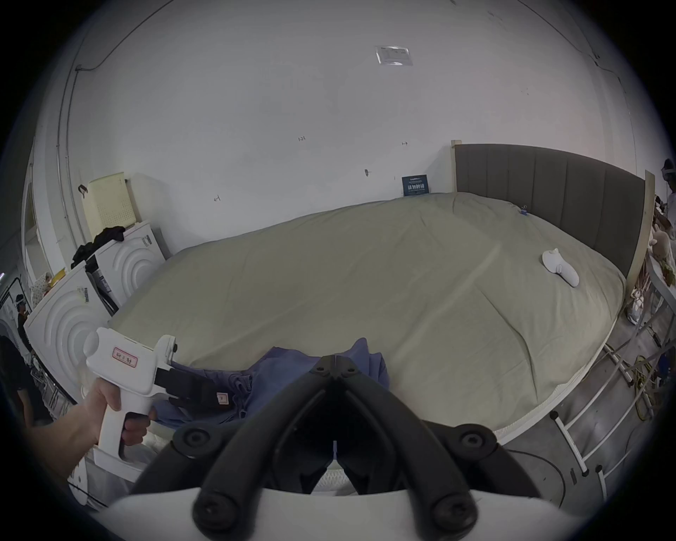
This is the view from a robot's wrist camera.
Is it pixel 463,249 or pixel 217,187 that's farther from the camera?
pixel 217,187
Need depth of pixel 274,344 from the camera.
33.5 cm
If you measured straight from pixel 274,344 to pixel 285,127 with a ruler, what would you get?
116.5 cm
